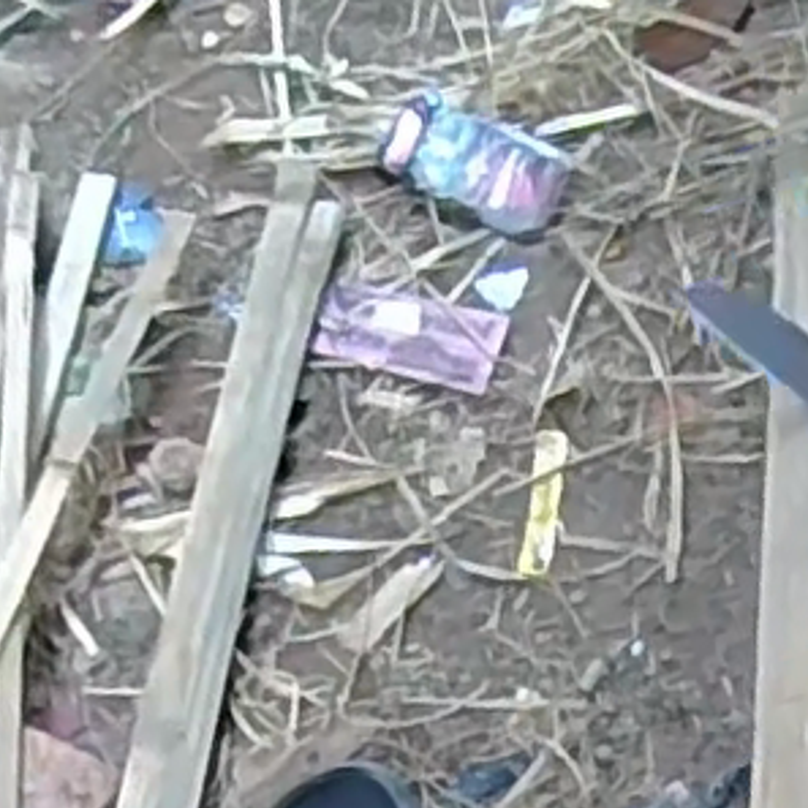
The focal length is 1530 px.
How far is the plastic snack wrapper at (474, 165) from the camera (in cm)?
99.4
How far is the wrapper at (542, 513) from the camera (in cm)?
92.3
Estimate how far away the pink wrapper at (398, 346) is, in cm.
96.0
